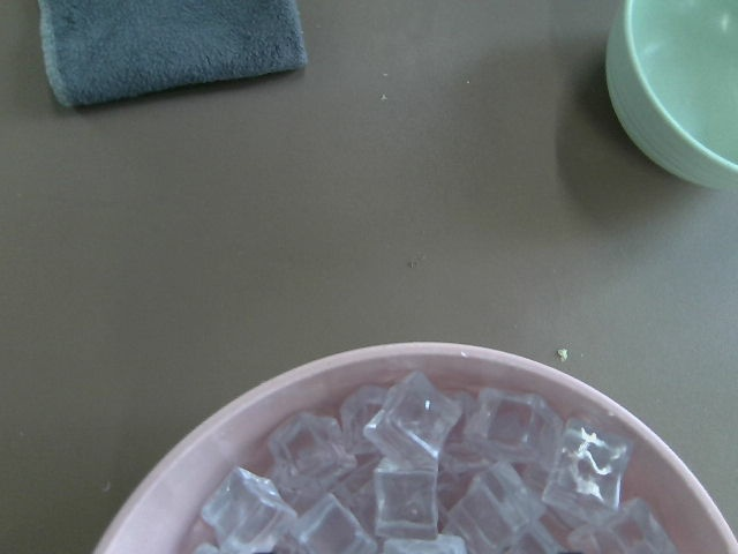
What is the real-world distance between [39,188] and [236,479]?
17.5 cm

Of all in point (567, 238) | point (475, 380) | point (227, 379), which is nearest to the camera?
point (475, 380)

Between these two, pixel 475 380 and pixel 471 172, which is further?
pixel 471 172

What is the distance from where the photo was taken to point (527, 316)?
26.5 centimetres

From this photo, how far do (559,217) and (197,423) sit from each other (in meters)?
0.204

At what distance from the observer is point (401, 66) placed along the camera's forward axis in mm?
284

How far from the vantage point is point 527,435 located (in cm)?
17.6

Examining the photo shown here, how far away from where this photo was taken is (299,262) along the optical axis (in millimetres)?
260

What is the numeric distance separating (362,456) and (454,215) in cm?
13.5

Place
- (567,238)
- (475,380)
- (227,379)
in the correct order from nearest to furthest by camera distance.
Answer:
(475,380) → (227,379) → (567,238)

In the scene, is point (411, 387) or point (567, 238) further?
point (567, 238)

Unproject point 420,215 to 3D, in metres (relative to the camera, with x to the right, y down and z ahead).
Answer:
(0.025, -0.030, 0.270)

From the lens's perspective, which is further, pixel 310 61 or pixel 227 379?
pixel 310 61

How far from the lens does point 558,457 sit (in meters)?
0.174

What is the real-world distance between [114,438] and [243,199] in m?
0.125

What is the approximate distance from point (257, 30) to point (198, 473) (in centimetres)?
20.9

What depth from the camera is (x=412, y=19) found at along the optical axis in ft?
0.949

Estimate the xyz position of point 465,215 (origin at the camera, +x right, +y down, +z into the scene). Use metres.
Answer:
(0.048, -0.031, 0.272)

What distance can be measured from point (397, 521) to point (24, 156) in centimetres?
23.8

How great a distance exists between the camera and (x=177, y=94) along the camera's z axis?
27.0cm

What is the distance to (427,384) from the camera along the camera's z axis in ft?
0.578

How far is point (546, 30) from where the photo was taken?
294 mm

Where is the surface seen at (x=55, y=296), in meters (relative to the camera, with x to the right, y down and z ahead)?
(-0.146, 0.010, 0.247)
